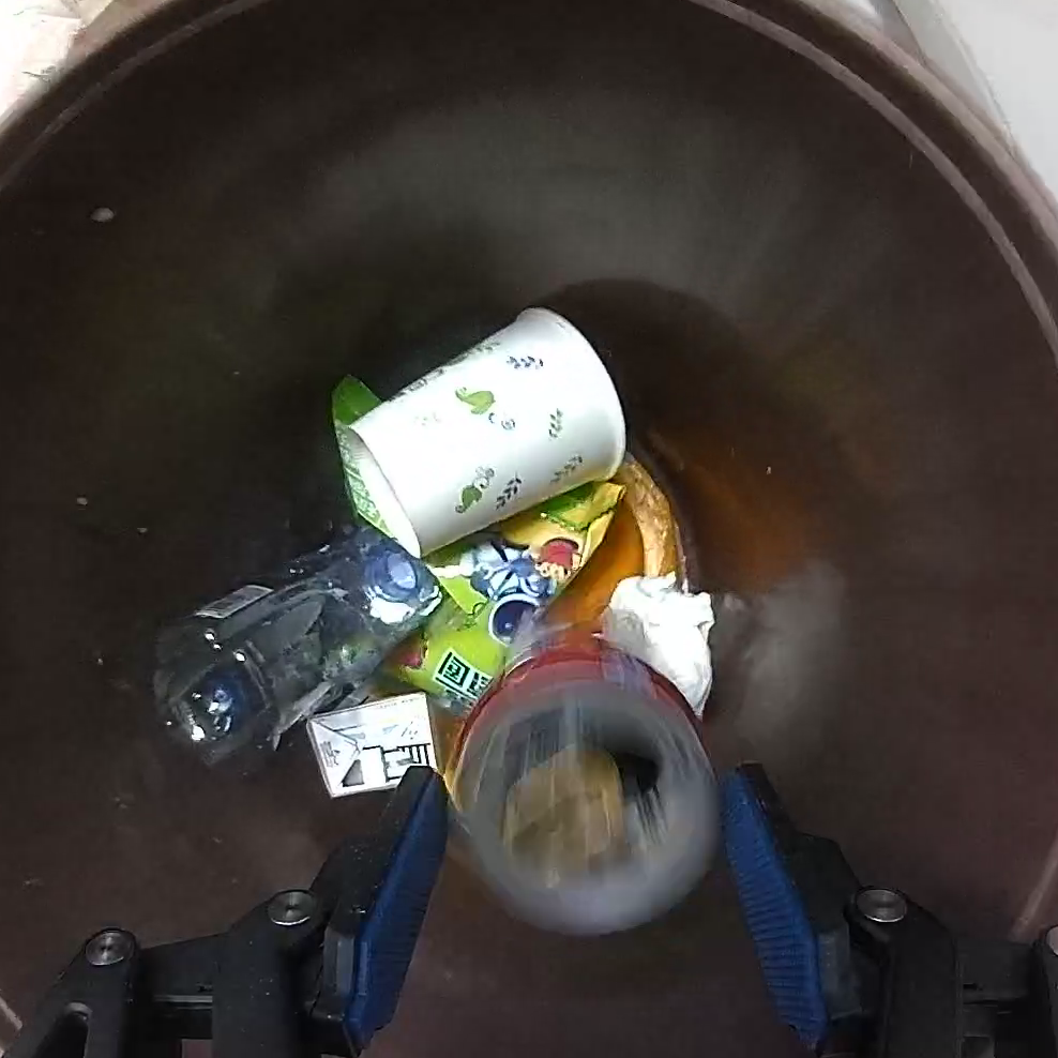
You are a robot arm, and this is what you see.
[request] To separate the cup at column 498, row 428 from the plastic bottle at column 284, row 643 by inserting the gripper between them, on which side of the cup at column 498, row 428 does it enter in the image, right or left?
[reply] left
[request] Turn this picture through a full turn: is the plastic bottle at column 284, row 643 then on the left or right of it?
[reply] left
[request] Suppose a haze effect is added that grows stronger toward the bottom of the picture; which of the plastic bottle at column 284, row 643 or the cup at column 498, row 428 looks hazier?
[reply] the plastic bottle
